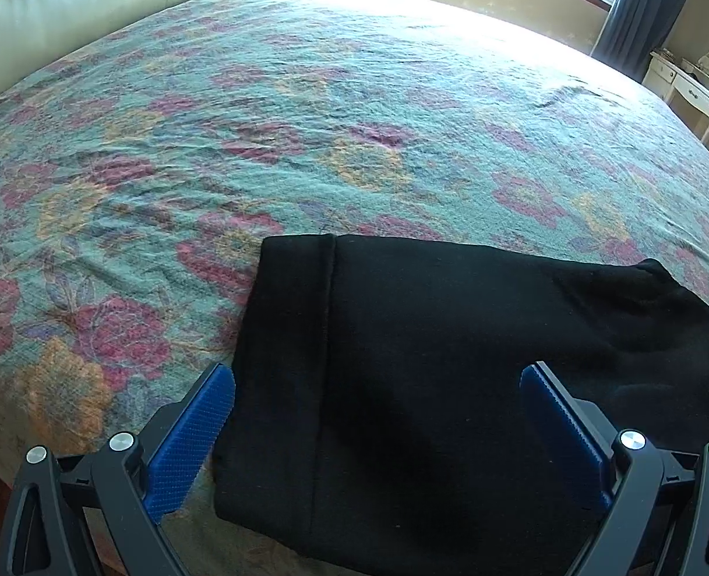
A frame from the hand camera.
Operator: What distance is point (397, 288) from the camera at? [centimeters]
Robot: Roughly 17.9 centimeters
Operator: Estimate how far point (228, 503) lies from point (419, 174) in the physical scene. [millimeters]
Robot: Roughly 274 millimeters
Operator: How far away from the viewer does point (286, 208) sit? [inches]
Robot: Roughly 9.6 inches
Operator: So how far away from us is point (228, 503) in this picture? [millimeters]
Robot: Roughly 116 millimeters
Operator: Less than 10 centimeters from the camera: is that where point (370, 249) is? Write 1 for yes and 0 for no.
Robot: 0
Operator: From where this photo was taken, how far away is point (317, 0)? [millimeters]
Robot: Roughly 762 millimeters
